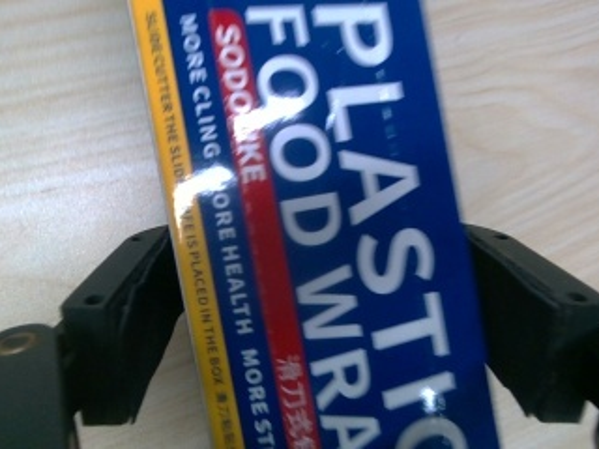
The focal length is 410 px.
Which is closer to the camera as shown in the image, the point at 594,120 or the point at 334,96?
the point at 334,96

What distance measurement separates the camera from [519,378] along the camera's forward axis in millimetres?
79

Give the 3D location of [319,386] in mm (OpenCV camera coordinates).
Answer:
(4, 33, 82)

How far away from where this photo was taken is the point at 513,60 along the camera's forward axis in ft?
0.462

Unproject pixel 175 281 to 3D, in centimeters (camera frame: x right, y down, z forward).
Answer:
(-2.7, 1.3, 8.7)

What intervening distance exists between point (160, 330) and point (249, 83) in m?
0.055

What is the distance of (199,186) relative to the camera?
2.54 inches

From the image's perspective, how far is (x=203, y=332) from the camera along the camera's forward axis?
6.7cm

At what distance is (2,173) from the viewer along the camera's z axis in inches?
3.88

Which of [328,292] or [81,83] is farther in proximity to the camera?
[81,83]

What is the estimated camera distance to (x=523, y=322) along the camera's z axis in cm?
7.6

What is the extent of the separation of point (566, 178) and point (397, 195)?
9.3 centimetres

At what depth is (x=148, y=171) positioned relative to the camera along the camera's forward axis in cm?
10.8

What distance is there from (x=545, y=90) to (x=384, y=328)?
112 millimetres

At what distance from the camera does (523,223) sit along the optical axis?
0.141 m

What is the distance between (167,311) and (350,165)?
5.0 cm

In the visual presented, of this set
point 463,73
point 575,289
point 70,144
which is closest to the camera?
point 575,289

